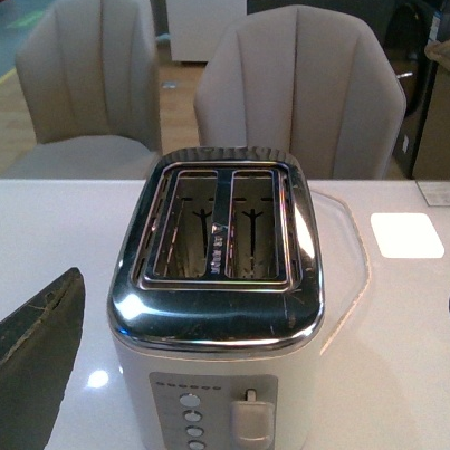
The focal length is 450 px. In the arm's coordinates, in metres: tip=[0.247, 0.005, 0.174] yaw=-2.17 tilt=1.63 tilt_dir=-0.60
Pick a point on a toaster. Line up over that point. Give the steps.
Toaster: pixel (218, 250)
Spot straight below the gripper: below the picture
Gap right in the picture ≈ -0.023 m
Gap up in the picture ≈ 0.204 m
Picture right, in the arm's axes = (cos(yaw), sin(yaw)) = (cos(-2.17), sin(-2.17)) = (-0.564, -0.826)
Picture up, in the arm's axes = (-sin(yaw), cos(yaw)) = (0.826, -0.564)
Move = gap right × picture right + gap up × picture up = -0.023 × (-0.564, -0.826) + 0.204 × (0.826, -0.564) = (0.181, -0.096) m
New position = tip + move = (0.247, 0.005) + (0.181, -0.096) = (0.428, -0.091) m
Distance to move = √(0.181² + (-0.096)²) = 0.205 m
Lined up to begin with (within 0.02 m)? 0.205 ≥ 0.02, so no
